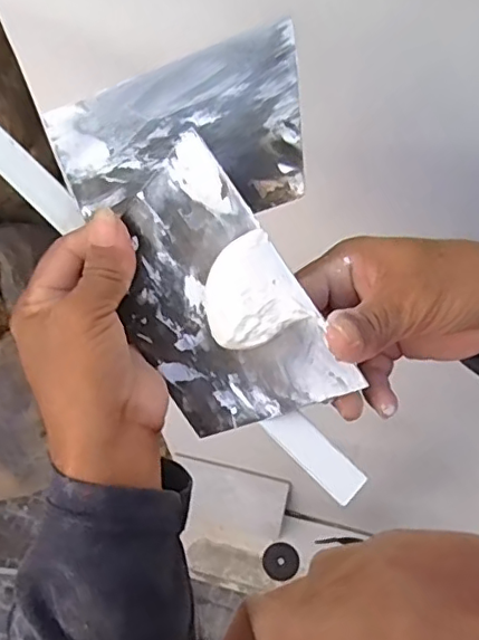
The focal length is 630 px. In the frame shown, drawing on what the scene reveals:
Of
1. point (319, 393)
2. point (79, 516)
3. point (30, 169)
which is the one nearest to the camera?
point (79, 516)

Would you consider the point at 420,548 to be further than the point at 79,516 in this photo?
Yes

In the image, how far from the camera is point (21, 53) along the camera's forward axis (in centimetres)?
58.4

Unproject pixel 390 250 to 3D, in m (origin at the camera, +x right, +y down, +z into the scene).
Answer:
(0.078, -0.036, 0.325)

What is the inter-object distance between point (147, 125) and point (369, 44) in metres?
0.21

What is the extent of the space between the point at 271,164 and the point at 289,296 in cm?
6.8

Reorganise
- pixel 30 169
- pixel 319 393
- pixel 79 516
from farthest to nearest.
pixel 30 169 > pixel 319 393 > pixel 79 516

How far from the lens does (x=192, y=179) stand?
30.6 centimetres

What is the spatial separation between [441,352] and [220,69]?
193mm

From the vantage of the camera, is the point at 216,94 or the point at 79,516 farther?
the point at 216,94

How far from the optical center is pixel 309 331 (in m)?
0.31

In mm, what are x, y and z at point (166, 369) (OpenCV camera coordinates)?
(-40, 27, 343)

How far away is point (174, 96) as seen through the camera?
1.103 feet

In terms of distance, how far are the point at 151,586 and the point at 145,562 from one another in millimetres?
14

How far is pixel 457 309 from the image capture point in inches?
12.08

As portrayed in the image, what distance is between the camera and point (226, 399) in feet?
1.11

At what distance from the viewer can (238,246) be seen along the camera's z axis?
12.10 inches

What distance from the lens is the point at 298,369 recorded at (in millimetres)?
321

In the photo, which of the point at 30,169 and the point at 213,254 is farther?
the point at 30,169

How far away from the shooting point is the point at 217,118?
0.33m

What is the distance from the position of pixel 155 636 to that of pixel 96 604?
0.04 m

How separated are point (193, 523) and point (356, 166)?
1.61m

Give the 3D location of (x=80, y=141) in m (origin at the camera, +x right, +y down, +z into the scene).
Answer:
(-0.088, -0.099, 0.351)
